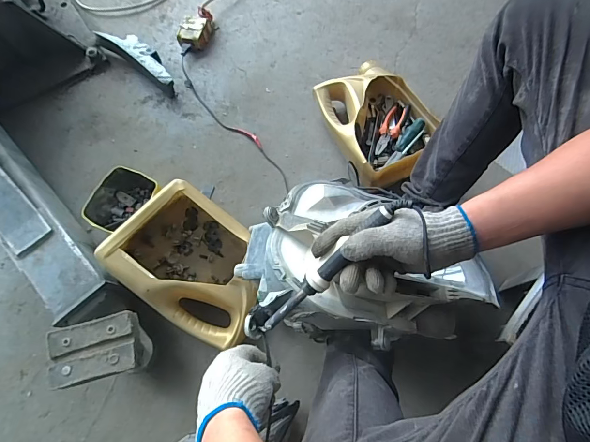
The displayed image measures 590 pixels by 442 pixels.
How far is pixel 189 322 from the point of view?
65.9 centimetres

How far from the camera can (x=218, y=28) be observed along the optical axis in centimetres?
104.4

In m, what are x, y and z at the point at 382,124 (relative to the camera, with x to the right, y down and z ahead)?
(0.202, -0.222, 0.824)

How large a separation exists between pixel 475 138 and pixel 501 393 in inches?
14.37

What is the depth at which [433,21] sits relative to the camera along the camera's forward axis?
99.4 centimetres

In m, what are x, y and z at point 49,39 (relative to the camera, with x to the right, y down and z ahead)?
(-0.614, -0.456, 0.974)

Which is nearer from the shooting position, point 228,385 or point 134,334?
point 228,385

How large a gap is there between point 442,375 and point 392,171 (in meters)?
0.40

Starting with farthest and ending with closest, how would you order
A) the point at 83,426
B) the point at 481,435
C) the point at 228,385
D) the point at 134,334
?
the point at 83,426 > the point at 134,334 > the point at 228,385 > the point at 481,435

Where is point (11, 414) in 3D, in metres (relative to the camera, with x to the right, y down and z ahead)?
(-0.502, 0.346, 0.697)

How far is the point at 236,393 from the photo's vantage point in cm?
34.1

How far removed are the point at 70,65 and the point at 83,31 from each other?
120 mm

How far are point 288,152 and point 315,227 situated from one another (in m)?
0.43

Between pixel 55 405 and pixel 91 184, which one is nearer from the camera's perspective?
pixel 55 405

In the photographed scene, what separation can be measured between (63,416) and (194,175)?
519mm

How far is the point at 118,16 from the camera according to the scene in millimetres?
1101

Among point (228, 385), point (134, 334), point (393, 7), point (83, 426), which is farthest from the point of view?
point (393, 7)

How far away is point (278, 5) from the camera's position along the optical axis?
1.06 meters

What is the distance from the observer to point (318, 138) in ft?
2.87

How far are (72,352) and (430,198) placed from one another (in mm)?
599

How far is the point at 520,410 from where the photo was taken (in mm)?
289

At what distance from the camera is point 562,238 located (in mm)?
382
